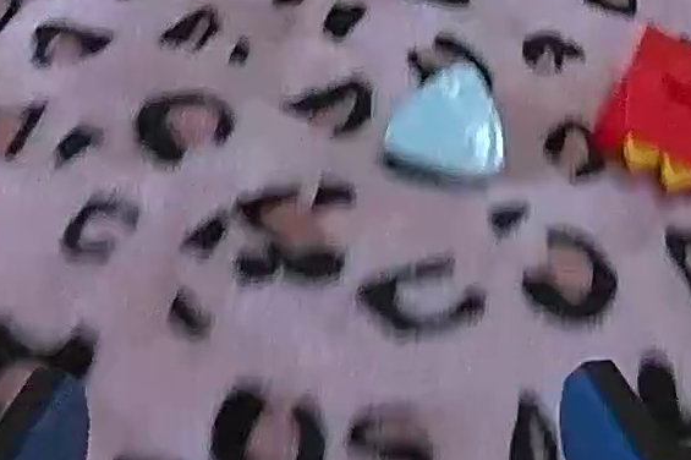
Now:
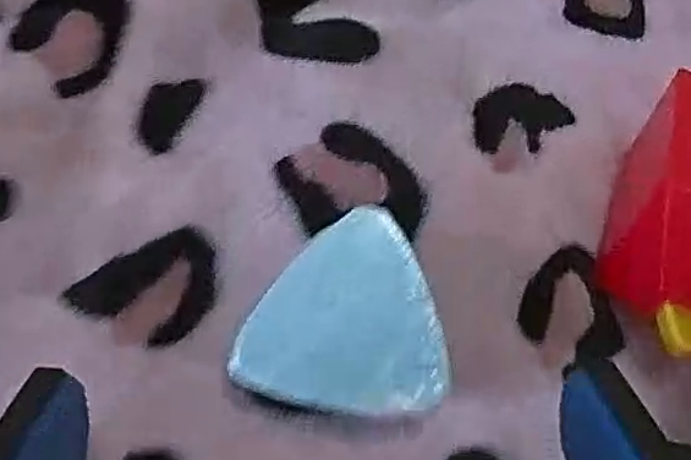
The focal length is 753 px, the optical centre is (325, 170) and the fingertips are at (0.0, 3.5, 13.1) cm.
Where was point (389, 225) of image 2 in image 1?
[474, 76]
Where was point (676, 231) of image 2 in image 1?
[635, 98]
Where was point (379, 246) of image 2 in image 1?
[469, 88]
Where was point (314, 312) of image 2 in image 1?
[430, 116]
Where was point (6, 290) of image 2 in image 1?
[246, 97]
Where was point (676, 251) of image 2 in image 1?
[635, 107]
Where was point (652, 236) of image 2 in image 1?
[621, 102]
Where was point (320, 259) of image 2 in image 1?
[434, 91]
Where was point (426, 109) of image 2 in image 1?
[495, 37]
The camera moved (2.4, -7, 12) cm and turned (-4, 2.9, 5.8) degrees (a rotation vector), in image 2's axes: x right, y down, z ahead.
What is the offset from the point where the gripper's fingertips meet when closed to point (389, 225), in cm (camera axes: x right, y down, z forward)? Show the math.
Same point in image 1: (474, 76)
Lens distortion: small
Without the rotation = (474, 76) rotated by (4, -2.9, -5.8) degrees = (423, 10)
Shift in y = 10 - 225 = -215 px
Pixels from centre = 10 - 170 = -160 px
Depth = (focal length * move down - pixels from centre * move ahead) / shift = (753 * (-7) - (-160) * 12) / (-215) = (-5271 - (-1920)) / (-215) = -3351 / (-215) = 15.6 cm
Right of the camera = (x - centre x) * depth / focal length = (389 - 325) * 15.6 / 753 = 1.3 cm
Down from the camera = (y - centre y) * depth / focal length = (225 - 170) * 15.6 / 753 = 1.1 cm
From the fingertips = (right, down, depth) - fingertips = (1.3, 1.1, 15.6) - (0.0, 3.5, 13.1) = (1.3, -2.4, 2.5) cm
Between the fingers? no
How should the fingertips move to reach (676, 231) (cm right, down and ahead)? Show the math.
Same point in image 1: (635, 98)
Lens distortion: too large to triangulate
Depth by eye ≈ 14.5 cm
Right of the camera ≈ 7.4 cm
Down from the camera ≈ 1.3 cm
From the fingertips = (right, down, depth) - fingertips = (7.4, 1.3, 14.5) - (0.0, 3.5, 13.1) = (7.4, -2.2, 1.4) cm
Between the fingers? no
